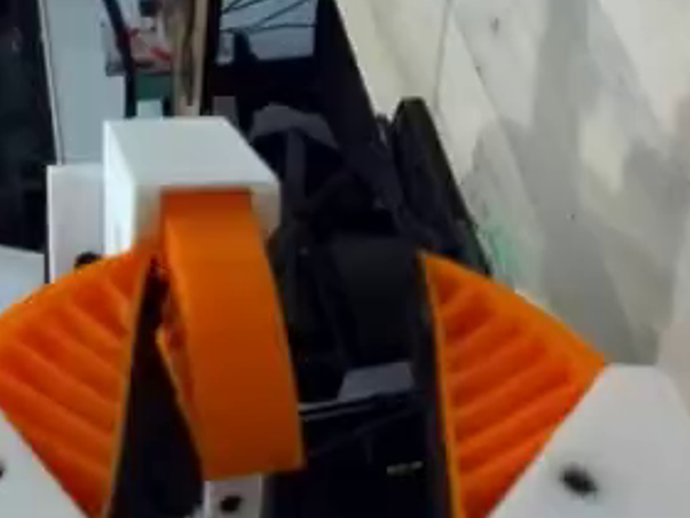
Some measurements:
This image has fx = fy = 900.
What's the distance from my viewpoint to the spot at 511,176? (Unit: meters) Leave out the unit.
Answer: 0.391
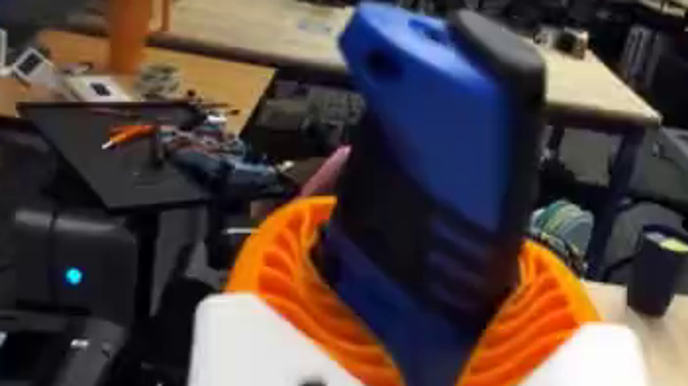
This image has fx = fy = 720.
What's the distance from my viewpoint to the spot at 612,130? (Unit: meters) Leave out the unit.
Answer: 1.902
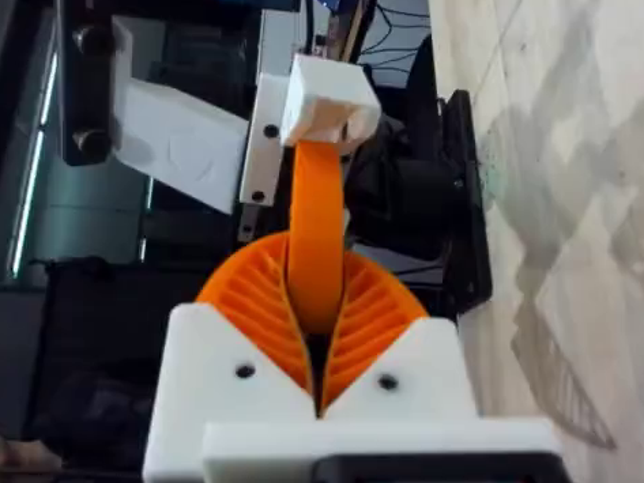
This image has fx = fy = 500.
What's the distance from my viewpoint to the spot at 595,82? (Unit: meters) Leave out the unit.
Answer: 0.284
